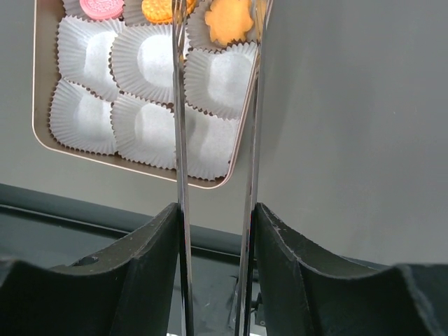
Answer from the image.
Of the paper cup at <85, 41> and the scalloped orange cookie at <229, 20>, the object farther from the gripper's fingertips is the paper cup.
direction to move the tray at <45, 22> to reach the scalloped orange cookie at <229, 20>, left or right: right
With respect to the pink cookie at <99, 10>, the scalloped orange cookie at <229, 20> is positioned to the right in the frame.
